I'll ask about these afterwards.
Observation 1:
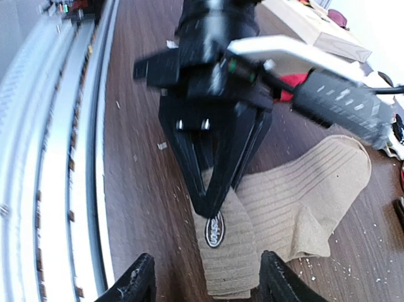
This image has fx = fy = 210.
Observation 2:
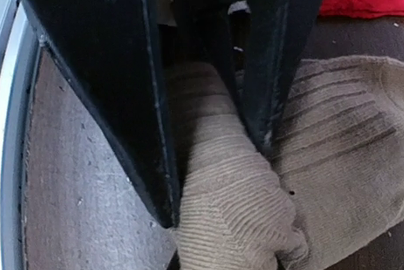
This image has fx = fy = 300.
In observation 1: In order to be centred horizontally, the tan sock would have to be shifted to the left.
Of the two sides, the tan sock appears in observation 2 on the right.
